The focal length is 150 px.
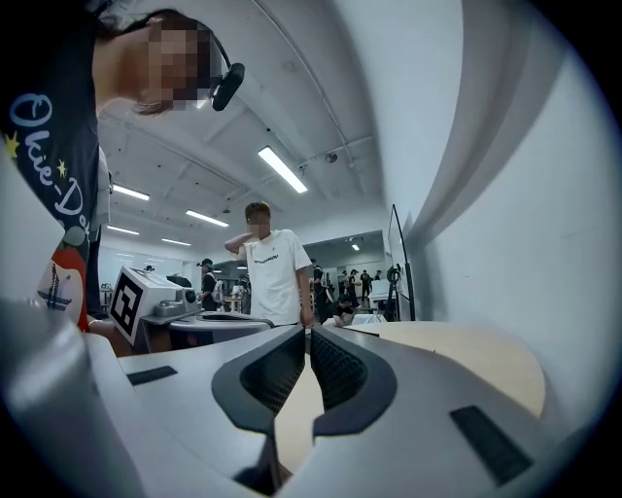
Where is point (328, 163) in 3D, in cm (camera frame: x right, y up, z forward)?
(34.2, 161.1, 247.4)

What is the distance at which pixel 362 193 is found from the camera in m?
3.285

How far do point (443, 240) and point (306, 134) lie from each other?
7.463 feet

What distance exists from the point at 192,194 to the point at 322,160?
3.465 meters

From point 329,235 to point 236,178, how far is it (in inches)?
101.27

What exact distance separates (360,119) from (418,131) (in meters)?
1.574

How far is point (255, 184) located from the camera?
3146 millimetres

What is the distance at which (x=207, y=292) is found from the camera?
197.8cm

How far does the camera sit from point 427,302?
143.6cm

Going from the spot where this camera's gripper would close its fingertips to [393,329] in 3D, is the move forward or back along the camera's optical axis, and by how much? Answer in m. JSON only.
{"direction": "forward", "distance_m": 0.628}

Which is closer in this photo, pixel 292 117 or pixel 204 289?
pixel 292 117

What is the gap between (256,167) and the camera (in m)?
2.669

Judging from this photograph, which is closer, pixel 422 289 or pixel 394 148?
pixel 394 148

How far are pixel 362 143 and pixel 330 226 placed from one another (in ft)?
6.632

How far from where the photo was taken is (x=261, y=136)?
2.000 m

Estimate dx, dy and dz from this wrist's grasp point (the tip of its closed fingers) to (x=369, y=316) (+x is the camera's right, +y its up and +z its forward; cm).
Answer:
(66.0, -66.9, 137.1)

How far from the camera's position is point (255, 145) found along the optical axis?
2147 millimetres

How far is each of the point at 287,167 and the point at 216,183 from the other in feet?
6.952

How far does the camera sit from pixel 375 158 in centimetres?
221.5

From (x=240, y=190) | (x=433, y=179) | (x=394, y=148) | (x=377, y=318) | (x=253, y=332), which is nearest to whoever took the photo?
(x=253, y=332)

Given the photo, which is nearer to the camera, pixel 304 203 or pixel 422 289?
pixel 422 289

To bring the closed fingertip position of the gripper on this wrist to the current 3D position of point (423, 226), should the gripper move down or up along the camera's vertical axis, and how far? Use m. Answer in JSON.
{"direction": "up", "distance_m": 0.292}

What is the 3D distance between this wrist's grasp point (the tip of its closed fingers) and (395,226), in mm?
1605

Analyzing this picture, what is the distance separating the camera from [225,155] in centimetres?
223.4

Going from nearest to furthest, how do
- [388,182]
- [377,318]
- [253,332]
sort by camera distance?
1. [253,332]
2. [377,318]
3. [388,182]

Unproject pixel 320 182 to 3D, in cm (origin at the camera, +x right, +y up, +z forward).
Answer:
(20.5, 143.8, 290.8)

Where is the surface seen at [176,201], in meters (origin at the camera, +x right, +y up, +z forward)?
(-3.954, 1.454, 3.326)
